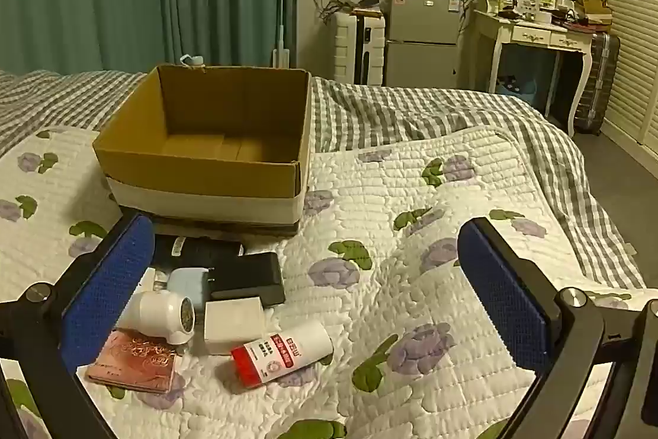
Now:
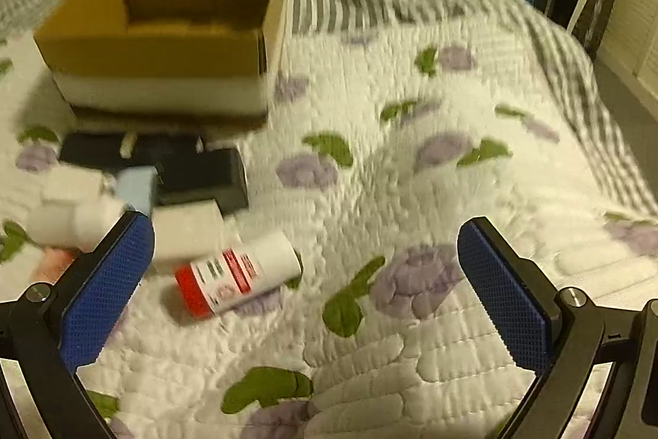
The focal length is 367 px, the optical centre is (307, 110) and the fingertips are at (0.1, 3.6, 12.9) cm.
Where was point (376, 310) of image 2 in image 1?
[392, 371]
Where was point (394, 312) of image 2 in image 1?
[405, 371]
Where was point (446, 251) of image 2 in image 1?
[442, 327]
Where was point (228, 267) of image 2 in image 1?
[276, 347]
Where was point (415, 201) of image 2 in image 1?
[421, 295]
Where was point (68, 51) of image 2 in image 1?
[124, 163]
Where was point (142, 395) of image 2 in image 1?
out of view
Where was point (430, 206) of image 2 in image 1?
[432, 297]
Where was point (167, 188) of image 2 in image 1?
[217, 287]
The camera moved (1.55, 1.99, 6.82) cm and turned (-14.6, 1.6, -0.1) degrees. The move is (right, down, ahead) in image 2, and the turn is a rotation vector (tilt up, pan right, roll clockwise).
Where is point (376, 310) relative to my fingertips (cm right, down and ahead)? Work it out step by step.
Same point in image 1: (392, 371)
Lens distortion: too large to triangulate
Depth ≈ 14.5 cm
Right of the camera ≈ 3.1 cm
Down from the camera ≈ 9.0 cm
From the fingertips = (right, down, depth) - fingertips = (3.1, 9.0, 14.5) - (0.1, 3.6, 12.9) = (3.0, 5.4, 1.6) cm
Between the fingers? no
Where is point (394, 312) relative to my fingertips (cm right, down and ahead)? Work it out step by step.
Same point in image 1: (405, 371)
Lens distortion: too large to triangulate
Depth ≈ 13.7 cm
Right of the camera ≈ 3.7 cm
Down from the camera ≈ 8.6 cm
From the fingertips = (right, down, depth) - fingertips = (3.7, 8.6, 13.7) - (0.1, 3.6, 12.9) = (3.6, 5.0, 0.8) cm
Between the fingers? no
